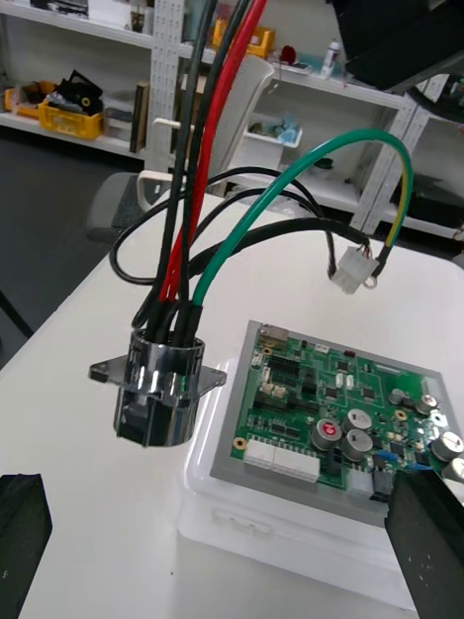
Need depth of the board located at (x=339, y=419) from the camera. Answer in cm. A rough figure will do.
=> Roughly 31 centimetres.
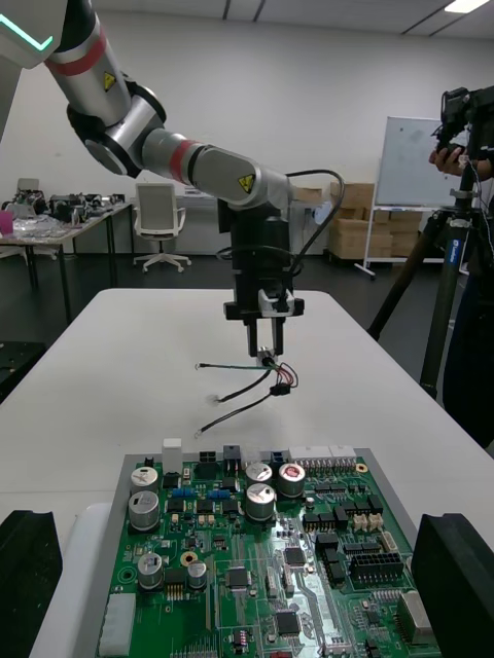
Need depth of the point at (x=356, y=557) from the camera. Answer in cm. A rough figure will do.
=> Roughly 22 centimetres.
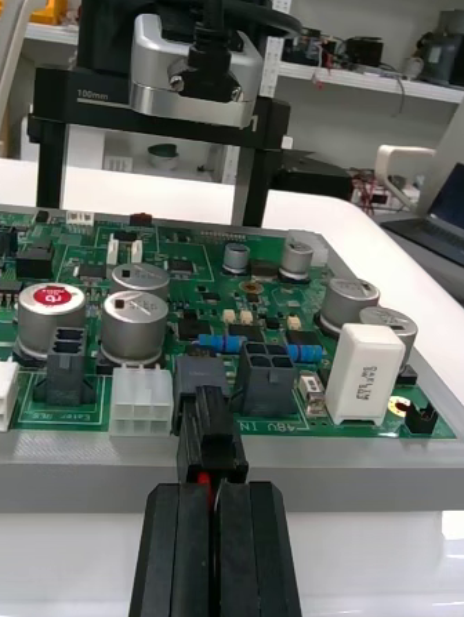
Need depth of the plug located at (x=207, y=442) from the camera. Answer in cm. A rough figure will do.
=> Roughly 12 centimetres.
